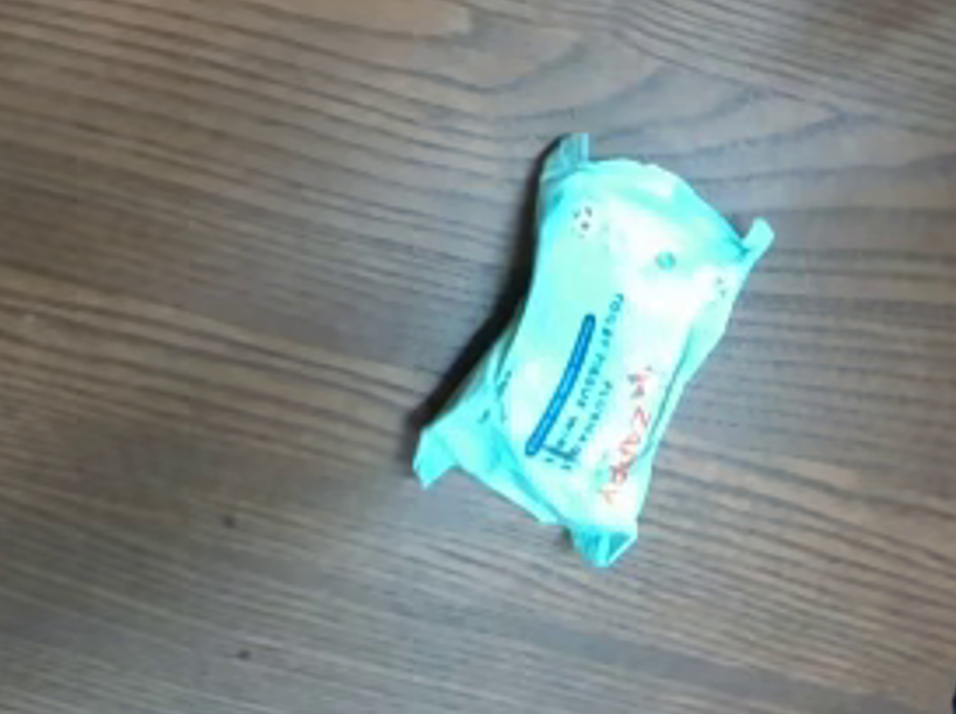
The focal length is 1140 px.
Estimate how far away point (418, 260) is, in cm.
38.3
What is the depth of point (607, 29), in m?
0.390
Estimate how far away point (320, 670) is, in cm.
37.8
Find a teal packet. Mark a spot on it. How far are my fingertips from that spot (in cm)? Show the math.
Where the fingertips would meet: pixel (408, 666), depth: about 9.5 cm
Teal packet: pixel (548, 428), depth: about 35.3 cm
Forward = object depth - fingertip depth = 35.3 - 9.5 = 25.8 cm
Right of the fingertips: about 4.1 cm
Down from the fingertips: about 1.7 cm
Distance = sqrt(forward^2 + right^2 + down^2) = sqrt(25.8^2 + 4.1^2 + 1.7^2) = 26.2 cm
